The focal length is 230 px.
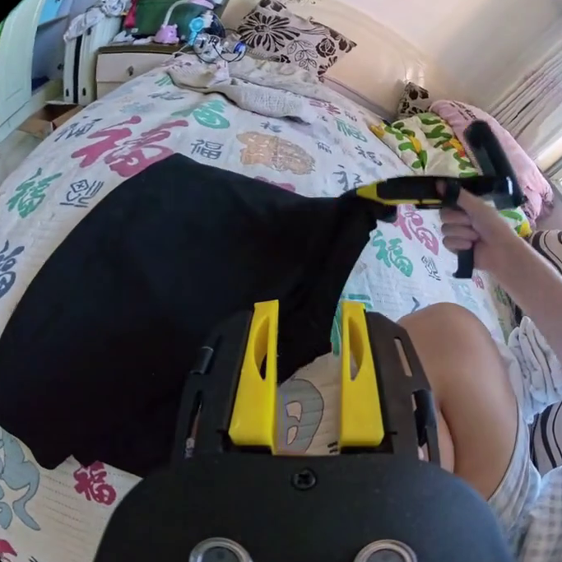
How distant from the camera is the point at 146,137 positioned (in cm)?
42.6

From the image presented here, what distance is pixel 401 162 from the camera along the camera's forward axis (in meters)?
0.937

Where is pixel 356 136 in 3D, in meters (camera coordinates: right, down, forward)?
(0.310, -0.638, 0.868)

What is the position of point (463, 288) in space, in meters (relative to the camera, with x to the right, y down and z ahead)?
(0.563, 0.015, 0.576)

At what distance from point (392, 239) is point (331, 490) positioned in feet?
1.861

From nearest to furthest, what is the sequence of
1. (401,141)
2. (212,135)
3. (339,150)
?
(212,135) → (339,150) → (401,141)

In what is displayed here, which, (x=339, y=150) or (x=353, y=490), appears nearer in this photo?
(x=353, y=490)

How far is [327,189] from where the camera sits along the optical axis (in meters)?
0.530

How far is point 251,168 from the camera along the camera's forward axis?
48.0 centimetres

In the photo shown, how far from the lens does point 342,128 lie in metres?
0.858

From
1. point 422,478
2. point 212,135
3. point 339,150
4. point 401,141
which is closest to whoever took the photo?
point 422,478

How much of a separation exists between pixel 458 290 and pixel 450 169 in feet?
2.476

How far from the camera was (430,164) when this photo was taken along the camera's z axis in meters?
0.950

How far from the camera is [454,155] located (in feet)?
2.961

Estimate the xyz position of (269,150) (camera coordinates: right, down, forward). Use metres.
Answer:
(-0.036, -0.334, 0.546)

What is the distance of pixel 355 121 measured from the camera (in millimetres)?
1005

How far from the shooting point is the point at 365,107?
1.493 m

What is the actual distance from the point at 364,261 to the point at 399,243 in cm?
16.0

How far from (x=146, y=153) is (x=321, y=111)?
2.761 feet

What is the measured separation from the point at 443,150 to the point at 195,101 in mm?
1203

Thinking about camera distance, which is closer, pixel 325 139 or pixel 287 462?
pixel 287 462

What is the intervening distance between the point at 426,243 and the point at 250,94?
729 millimetres
